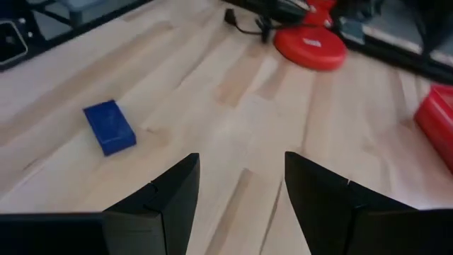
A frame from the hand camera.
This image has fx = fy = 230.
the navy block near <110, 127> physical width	1.3in
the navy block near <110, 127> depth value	9.5in
